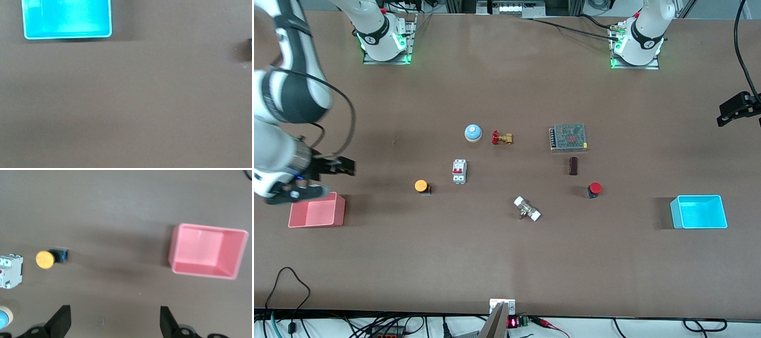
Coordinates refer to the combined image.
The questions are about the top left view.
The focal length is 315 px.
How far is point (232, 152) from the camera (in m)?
0.62
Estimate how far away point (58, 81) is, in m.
0.59
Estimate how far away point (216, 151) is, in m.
0.62
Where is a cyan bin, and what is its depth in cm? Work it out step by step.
Location: (66, 5)
Edges: (22, 6), (110, 3)
Size in the image = √((110 − 22)² + (6 − 3)²) = 88 px
Real size ≈ 15.2 cm
Distance from the camera = focal length × real size / size in the image = 315 × 15.2 / 88 = 54.4 cm
